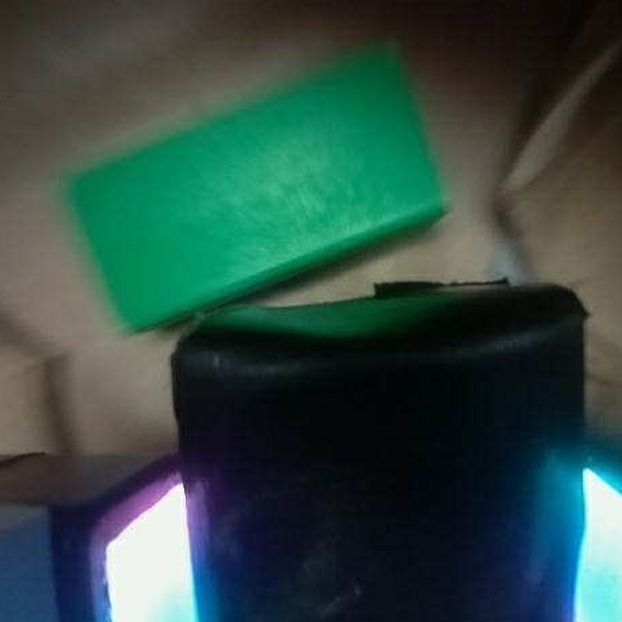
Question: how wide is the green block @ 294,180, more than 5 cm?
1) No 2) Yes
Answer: 1

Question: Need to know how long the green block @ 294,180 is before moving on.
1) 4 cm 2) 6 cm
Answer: 2

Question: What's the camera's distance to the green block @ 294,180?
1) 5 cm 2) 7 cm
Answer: 2

